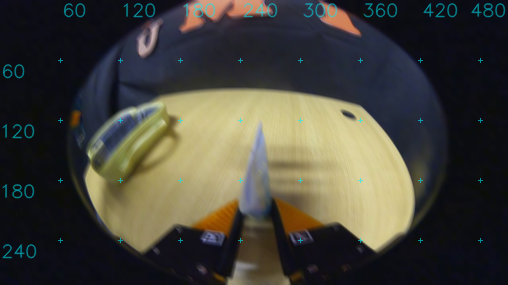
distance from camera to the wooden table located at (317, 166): 20 cm
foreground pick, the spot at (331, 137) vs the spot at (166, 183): The spot at (166, 183)
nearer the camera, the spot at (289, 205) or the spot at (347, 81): The spot at (289, 205)
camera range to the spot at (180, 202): 16 cm
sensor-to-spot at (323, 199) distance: 16 cm
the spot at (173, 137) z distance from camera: 28 cm
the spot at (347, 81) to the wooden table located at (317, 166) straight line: 42 cm
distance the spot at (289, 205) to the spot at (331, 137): 22 cm
